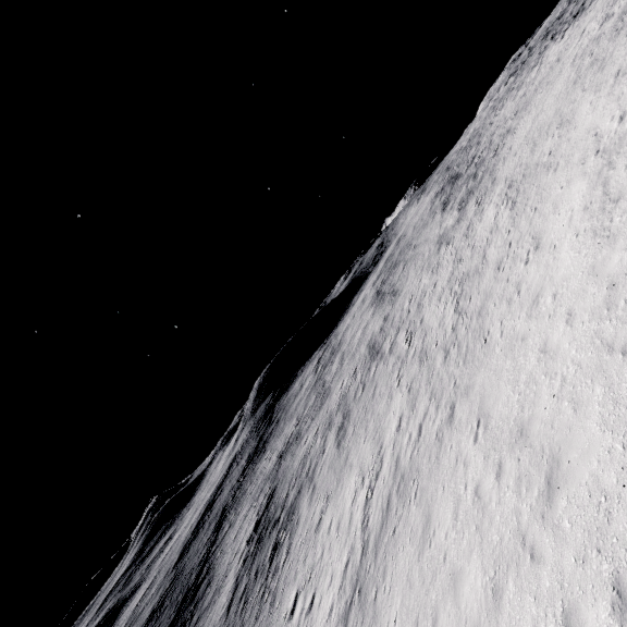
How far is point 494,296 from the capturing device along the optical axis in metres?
14.0

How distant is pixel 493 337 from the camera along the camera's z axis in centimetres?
1244

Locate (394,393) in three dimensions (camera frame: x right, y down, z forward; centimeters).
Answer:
(516, 505, 2163)

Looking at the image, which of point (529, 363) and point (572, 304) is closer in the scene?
point (572, 304)

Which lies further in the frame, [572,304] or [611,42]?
[611,42]

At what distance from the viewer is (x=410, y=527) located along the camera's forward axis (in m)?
12.4

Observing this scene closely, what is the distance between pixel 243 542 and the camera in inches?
1566

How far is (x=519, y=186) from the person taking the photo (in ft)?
58.6

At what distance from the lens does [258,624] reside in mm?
25276

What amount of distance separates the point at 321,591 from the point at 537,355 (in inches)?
697

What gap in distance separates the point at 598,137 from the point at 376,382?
1960 centimetres

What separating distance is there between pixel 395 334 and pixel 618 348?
2209 cm

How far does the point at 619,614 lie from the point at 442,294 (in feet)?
61.1

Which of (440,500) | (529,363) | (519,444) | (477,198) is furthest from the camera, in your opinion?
(477,198)

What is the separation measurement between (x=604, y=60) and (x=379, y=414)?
20.9 m

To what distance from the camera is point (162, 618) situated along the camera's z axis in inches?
1911

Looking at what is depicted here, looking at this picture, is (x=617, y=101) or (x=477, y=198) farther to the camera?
(x=477, y=198)

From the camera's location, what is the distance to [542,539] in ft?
21.1

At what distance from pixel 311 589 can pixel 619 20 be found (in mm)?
33224

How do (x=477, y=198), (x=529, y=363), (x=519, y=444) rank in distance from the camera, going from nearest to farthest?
1. (x=519, y=444)
2. (x=529, y=363)
3. (x=477, y=198)

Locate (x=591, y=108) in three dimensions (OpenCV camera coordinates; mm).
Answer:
(10998, -8075, 13546)

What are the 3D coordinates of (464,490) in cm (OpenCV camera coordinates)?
(447, 522, 1001)

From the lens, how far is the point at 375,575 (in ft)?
45.0
